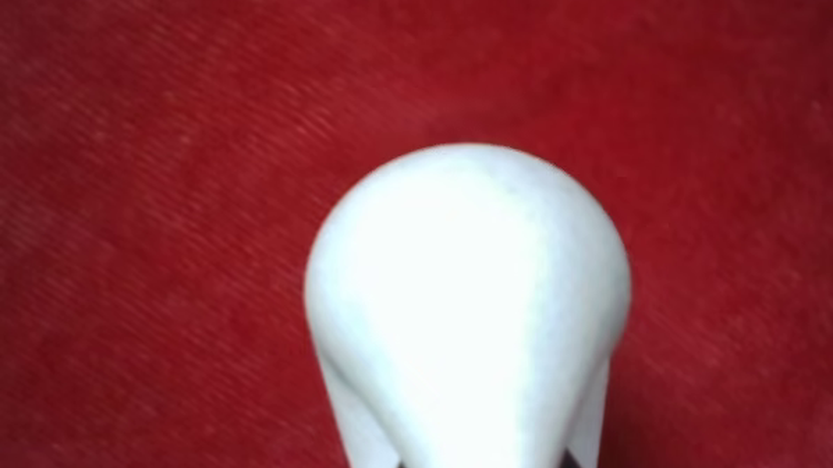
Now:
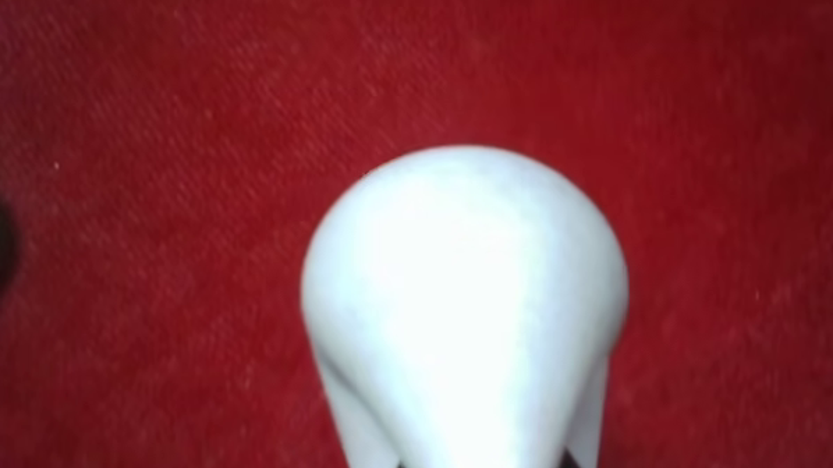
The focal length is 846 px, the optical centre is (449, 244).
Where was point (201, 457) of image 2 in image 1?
[67, 223]
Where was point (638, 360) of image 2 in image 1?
[528, 68]
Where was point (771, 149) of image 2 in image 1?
out of view
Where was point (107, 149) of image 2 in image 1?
out of view
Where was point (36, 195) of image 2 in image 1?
out of view
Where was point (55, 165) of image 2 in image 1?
out of view
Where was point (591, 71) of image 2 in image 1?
out of view
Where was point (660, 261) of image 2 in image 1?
out of view
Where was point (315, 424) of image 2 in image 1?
[185, 176]
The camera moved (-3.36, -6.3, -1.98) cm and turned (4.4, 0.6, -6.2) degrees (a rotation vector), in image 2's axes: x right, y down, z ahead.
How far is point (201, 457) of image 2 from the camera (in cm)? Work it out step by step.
Match in image 1: (67, 223)
Lens distortion: small
With the camera's turn undone = (67, 223) rotated by (-4.4, -0.6, 6.2) degrees = (58, 246)
Disparity in y = 246 - 457 = -211 px
Pixels from centre = 246 - 244 = 2 px
Depth = (focal length * move down - pixels from centre * move ahead) / disparity = (846 * (-6.3) - 2 * (-1.98)) / (-211) = (-5329.8 - (-3.96)) / (-211) = -5325.84 / (-211) = 25.2 cm
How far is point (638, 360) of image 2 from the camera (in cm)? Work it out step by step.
Match in image 1: (528, 68)
Lens distortion: small
With the camera's turn undone = (528, 68) rotated by (-4.4, -0.6, 6.2) degrees = (533, 144)
Disparity in y = 144 - 360 = -216 px
Pixels from centre = 144 - 244 = -100 px
Depth = (focal length * move down - pixels from centre * move ahead) / disparity = (846 * (-6.3) - (-100) * (-1.98)) / (-216) = (-5329.8 - 198) / (-216) = -5527.8 / (-216) = 25.6 cm
